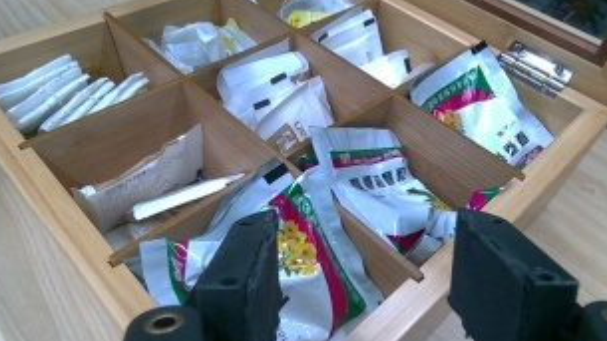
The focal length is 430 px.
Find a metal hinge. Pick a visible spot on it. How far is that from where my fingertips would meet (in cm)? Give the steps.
Where the fingertips would meet: at (365, 236), depth ≈ 11.2 cm
Metal hinge: at (526, 64), depth ≈ 23.0 cm
Forward = object depth - fingertip depth = 23.0 - 11.2 = 11.8 cm
Right of the fingertips ≈ 9.5 cm
Down from the fingertips ≈ -8.5 cm
Distance = sqrt(forward^2 + right^2 + down^2) = sqrt(11.8^2 + 9.5^2 + (-8.5)^2) = 17.4 cm
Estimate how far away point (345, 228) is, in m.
0.16
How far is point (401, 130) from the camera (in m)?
0.21
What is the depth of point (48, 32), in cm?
21.3
